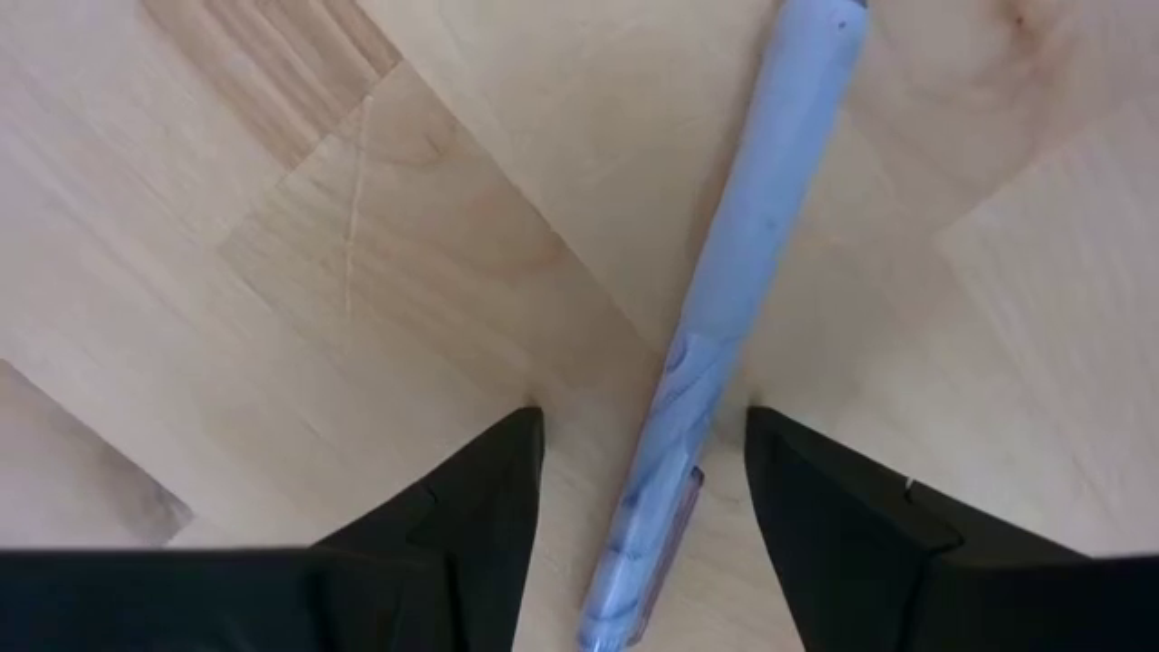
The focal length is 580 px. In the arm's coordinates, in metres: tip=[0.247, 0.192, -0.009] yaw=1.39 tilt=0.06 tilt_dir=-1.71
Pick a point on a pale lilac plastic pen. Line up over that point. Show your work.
Pale lilac plastic pen: at (727, 310)
Where the gripper would land: (638, 427)
Offset right in the image ≈ 0.013 m
Offset up in the image ≈ 0.026 m
Image right, in the arm's axes = (cos(yaw), sin(yaw)) = (cos(1.39), sin(1.39)) = (0.180, 0.984)
Image up, in the arm's axes = (-sin(yaw), cos(yaw)) = (-0.984, 0.180)
Move = offset right × image right + offset up × image up = 0.013 × (0.180, 0.984) + 0.026 × (-0.984, 0.180) = (-0.023, 0.017) m
New position = tip + move = (0.247, 0.192) + (-0.023, 0.017) = (0.224, 0.209) m
Distance to move = √((-0.023)² + 0.017²) = 0.029 m
Lined up already (within 0.02 m)? 0.029 ≥ 0.02, so no
